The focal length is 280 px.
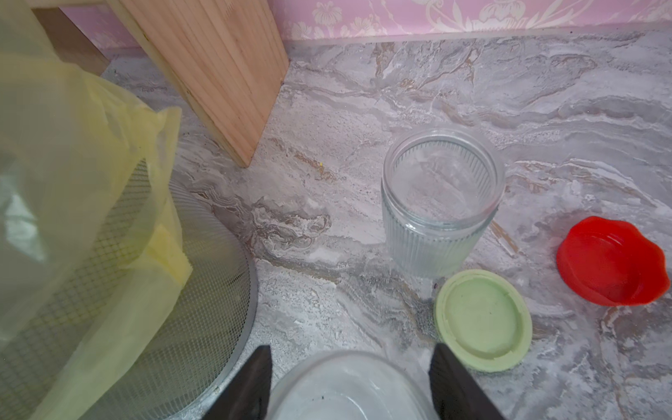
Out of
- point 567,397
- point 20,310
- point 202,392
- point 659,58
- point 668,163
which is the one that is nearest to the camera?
point 20,310

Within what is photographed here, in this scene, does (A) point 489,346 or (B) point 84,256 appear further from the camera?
(A) point 489,346

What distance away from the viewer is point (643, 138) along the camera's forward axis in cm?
29.7

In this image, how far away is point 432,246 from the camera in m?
0.184

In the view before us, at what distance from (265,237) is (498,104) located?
1.108 ft

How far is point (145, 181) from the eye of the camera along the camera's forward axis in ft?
0.436

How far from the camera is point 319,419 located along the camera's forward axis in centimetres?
9.4

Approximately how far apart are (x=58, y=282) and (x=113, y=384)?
3.64 inches

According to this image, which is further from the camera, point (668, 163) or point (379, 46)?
point (379, 46)

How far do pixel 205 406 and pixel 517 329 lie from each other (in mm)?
292

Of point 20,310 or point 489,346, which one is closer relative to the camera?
point 20,310

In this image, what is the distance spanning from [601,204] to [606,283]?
0.081 m

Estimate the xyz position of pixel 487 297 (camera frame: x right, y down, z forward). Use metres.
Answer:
(0.141, 0.075, 0.254)

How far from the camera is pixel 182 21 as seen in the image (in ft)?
0.838

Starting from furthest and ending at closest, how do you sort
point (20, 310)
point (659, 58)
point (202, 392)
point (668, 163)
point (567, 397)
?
point (659, 58) > point (668, 163) > point (202, 392) > point (567, 397) > point (20, 310)

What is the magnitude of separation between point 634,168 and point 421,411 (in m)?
0.370

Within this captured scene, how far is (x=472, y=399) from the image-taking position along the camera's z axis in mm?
67

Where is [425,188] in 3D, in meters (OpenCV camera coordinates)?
(0.060, -0.013, 0.181)

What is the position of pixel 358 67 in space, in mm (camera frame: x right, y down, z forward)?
(36, -210, 432)

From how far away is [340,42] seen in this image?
18.31 inches

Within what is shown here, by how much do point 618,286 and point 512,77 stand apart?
0.875 ft

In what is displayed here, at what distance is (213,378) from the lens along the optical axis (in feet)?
0.853

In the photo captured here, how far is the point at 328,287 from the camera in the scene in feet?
0.965
